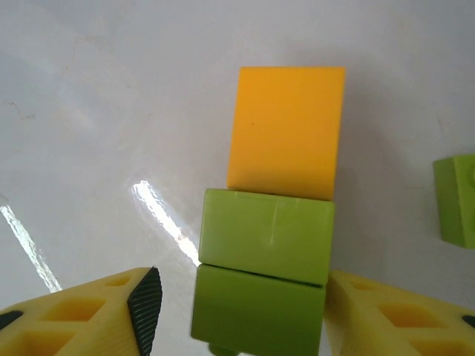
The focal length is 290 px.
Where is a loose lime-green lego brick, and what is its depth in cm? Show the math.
Pixel: (456, 199)
Edges: (453, 156), (453, 244)
Apparent size = 244 - 156 = 88 px
Physical size ≈ 3.2 cm
Depth = focal length * physical size / apparent size = 290 * 3.2 / 88 = 10.5 cm
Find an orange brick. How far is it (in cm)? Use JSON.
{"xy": [286, 142], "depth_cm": 8.5}
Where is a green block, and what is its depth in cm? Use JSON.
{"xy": [267, 233], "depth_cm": 7.8}
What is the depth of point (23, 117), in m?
0.175
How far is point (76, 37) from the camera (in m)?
0.168
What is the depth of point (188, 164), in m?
0.144
